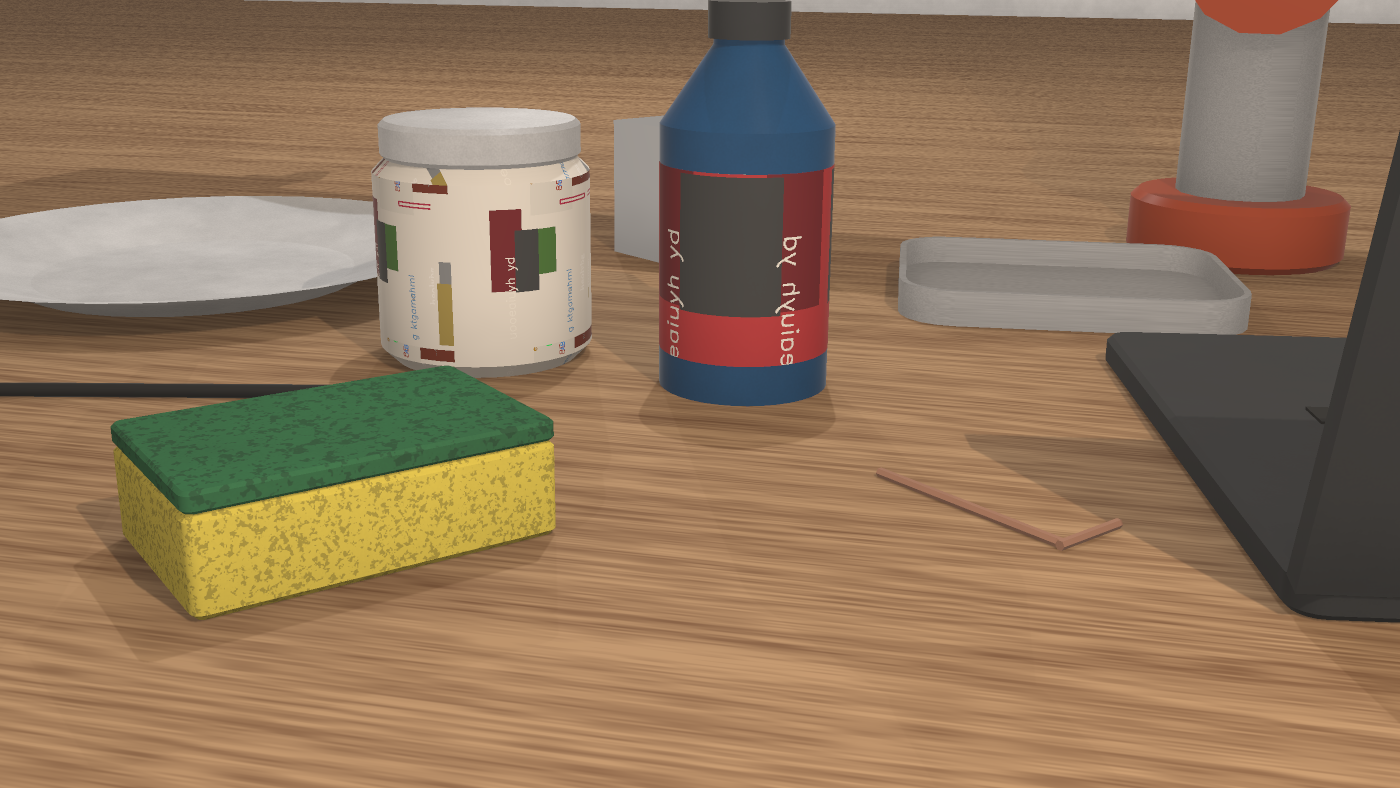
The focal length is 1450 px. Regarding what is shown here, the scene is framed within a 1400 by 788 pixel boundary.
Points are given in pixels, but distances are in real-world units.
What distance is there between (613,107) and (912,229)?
2.256 feet

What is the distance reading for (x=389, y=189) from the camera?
21.54 inches

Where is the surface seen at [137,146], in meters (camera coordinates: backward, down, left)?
(-1.174, -0.201, 0.457)

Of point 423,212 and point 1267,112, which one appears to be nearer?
point 423,212

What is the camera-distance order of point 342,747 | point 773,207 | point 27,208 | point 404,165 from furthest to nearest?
1. point 27,208
2. point 404,165
3. point 773,207
4. point 342,747

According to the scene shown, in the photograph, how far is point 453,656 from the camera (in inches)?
13.50

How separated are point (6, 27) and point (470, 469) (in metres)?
2.692

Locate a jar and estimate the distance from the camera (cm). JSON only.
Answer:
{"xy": [482, 239], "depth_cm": 54.0}

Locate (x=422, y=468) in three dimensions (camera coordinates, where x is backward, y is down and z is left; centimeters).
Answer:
(-38.4, 2.0, 7.4)

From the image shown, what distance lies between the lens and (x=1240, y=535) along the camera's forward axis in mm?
407

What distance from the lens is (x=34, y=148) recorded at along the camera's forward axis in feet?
3.796

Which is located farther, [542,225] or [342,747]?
[542,225]

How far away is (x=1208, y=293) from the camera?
2.292 ft

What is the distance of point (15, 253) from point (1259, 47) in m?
0.640

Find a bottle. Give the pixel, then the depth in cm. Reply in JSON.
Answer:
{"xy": [745, 219], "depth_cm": 51.0}

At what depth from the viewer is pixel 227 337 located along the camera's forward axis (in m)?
0.615

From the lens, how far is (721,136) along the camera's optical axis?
50.3 centimetres

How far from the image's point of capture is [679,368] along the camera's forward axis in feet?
1.764

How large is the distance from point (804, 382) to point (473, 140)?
0.151 meters
